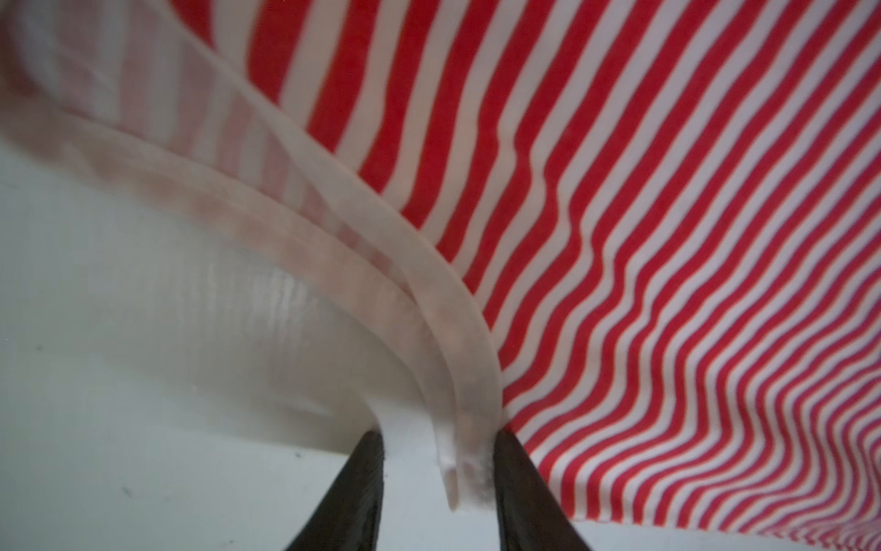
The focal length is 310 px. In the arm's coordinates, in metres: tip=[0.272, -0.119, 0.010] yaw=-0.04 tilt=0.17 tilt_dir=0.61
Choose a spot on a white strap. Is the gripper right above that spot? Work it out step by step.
White strap: pixel (471, 381)
Going straight down, the gripper lands at: (436, 453)
Offset right in the image ≈ 0.010 m
Offset up in the image ≈ 0.025 m
Image right, in the arm's axes = (cos(yaw), sin(yaw)) = (cos(-0.04), sin(-0.04)) = (0.999, -0.040)
Image up, in the arm's axes = (-sin(yaw), cos(yaw)) = (0.040, 0.999)
Move = offset right × image right + offset up × image up = 0.010 × (0.999, -0.040) + 0.025 × (0.040, 0.999) = (0.011, 0.025) m
Target = tip + move = (0.272, -0.119) + (0.011, 0.025) = (0.283, -0.094) m
Distance to move = √(0.011² + 0.025²) = 0.027 m
Lined up (within 0.02 m)? 0.027 ≥ 0.02, so no
